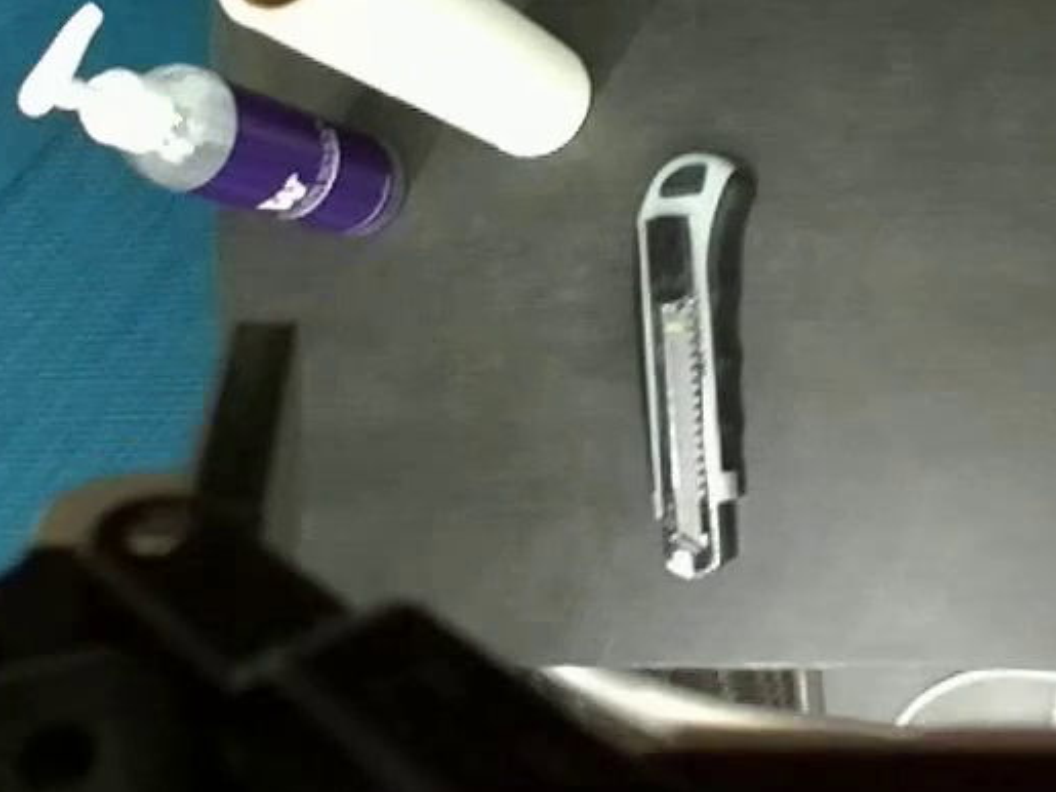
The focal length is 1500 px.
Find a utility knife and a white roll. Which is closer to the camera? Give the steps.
Utility knife: at (692, 376), depth: about 58.8 cm
White roll: at (435, 31), depth: about 52.8 cm
Depths: 52.8 < 58.8
Answer: white roll
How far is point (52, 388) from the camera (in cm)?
134.0
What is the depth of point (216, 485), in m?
0.12
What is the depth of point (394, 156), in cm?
69.0
